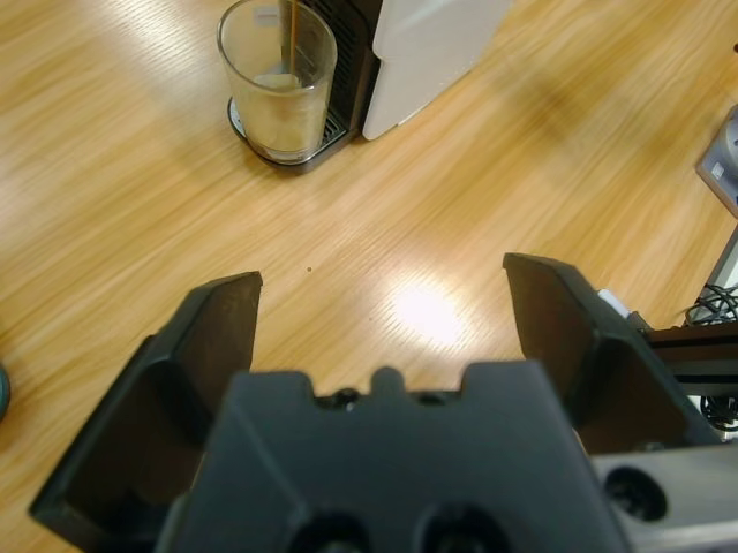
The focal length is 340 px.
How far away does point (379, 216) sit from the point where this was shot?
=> 12.7 in from the camera.
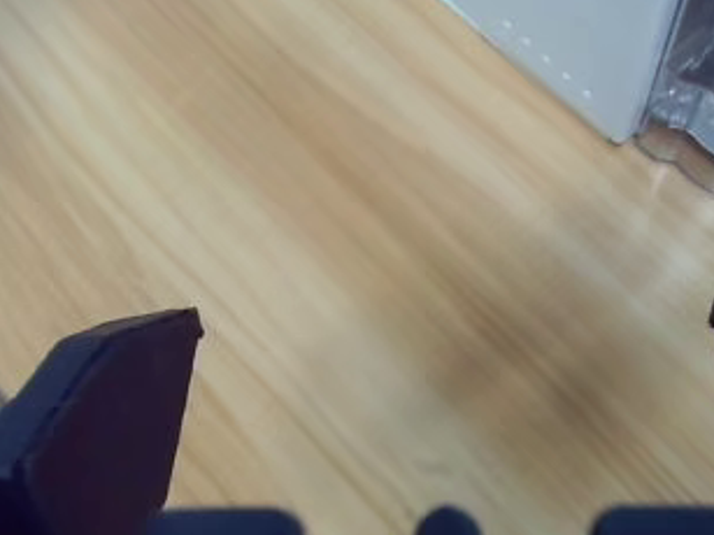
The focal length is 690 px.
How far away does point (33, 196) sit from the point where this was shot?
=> 13.7 in from the camera.
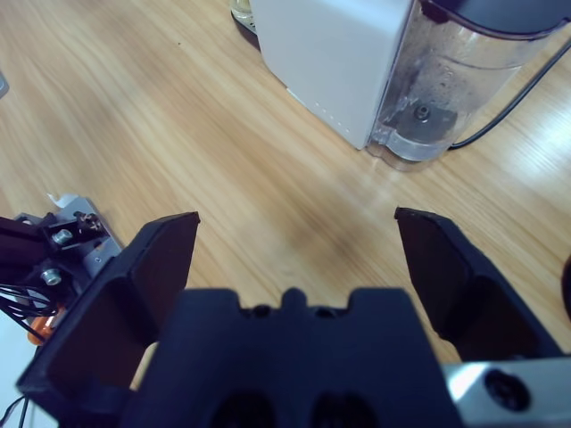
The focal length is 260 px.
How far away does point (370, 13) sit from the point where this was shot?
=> 6.5 in from the camera.
